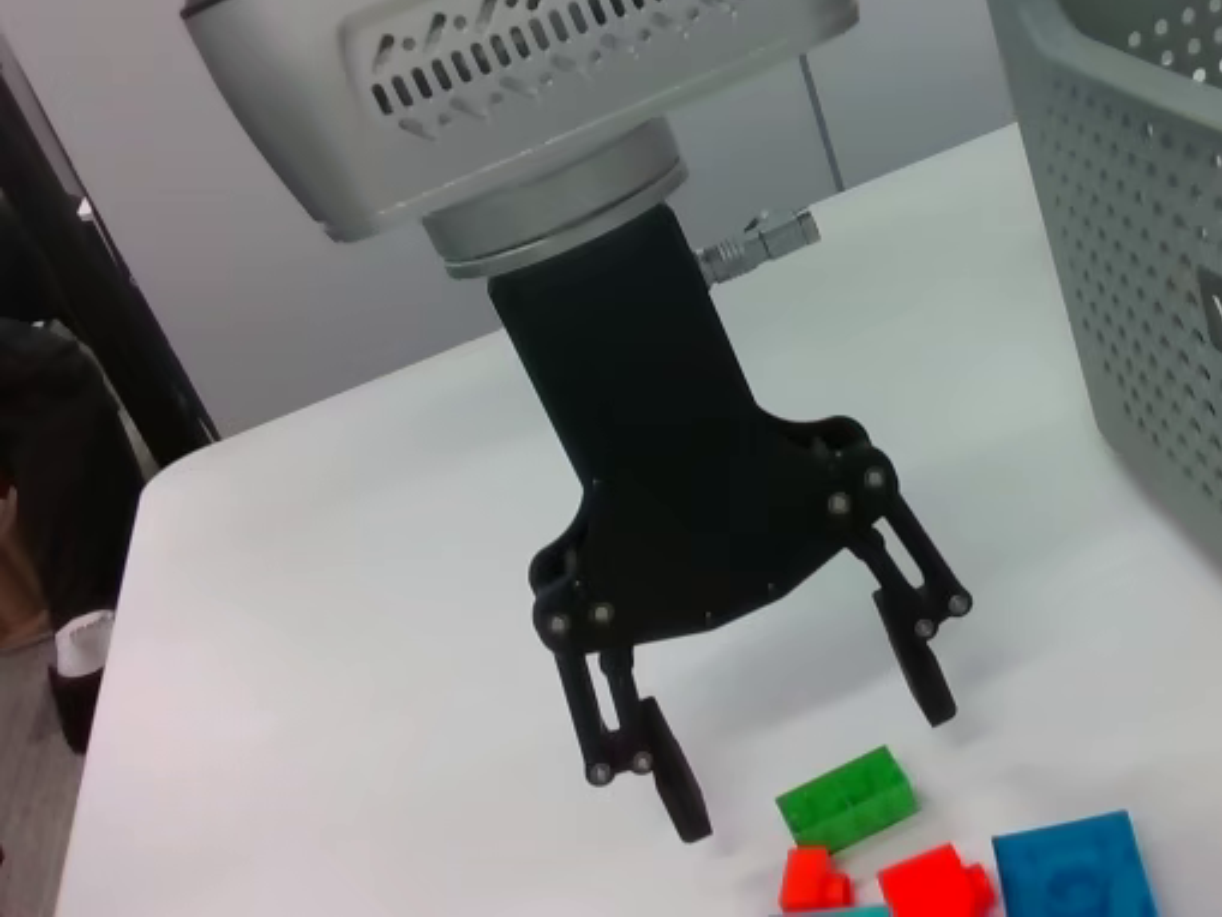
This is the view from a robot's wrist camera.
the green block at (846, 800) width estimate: 18 millimetres
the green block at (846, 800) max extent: 31 millimetres
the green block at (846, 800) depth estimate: 358 millimetres
